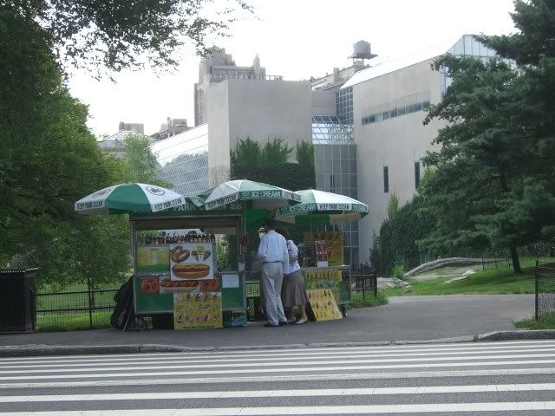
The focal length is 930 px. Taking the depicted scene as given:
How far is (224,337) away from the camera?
16031mm

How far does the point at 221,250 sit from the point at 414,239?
56118 mm

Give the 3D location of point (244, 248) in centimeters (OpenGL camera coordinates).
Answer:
(-66, -80, -1844)

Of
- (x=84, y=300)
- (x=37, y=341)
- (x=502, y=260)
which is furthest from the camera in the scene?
(x=502, y=260)

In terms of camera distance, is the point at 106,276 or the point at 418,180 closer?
the point at 106,276

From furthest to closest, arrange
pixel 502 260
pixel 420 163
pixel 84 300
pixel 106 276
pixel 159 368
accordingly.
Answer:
pixel 420 163 → pixel 502 260 → pixel 106 276 → pixel 84 300 → pixel 159 368

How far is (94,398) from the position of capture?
29.4ft

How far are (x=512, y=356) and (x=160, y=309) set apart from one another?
8.29 metres

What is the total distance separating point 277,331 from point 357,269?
13.4m

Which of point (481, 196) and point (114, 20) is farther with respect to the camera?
point (481, 196)

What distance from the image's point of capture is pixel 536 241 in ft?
118

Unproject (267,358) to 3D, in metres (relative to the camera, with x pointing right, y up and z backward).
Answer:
(-0.14, -2.04, -12.58)

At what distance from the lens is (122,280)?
4197 cm

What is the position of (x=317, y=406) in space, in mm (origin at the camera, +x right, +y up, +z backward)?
(350, -1720, -8055)

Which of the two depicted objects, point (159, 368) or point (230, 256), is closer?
point (159, 368)

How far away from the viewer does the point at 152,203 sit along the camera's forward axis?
17.2 metres

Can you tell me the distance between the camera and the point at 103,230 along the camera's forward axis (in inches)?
1539

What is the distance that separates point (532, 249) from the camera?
172 ft

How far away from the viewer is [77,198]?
114 ft

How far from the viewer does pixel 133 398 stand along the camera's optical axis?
348 inches

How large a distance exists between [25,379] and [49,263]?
2843cm

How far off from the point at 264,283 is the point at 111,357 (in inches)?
177

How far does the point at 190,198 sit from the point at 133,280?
1.96m
